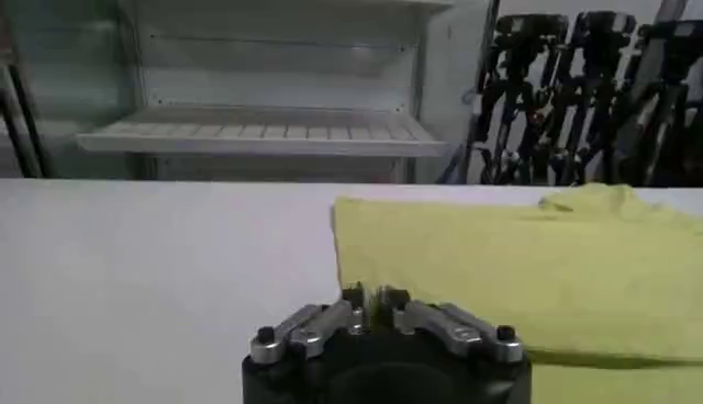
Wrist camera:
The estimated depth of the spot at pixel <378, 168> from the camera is 1321 mm.
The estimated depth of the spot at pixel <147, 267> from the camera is 306 mm.
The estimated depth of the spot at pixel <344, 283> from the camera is 297 mm.
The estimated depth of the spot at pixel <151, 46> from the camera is 1100 mm.
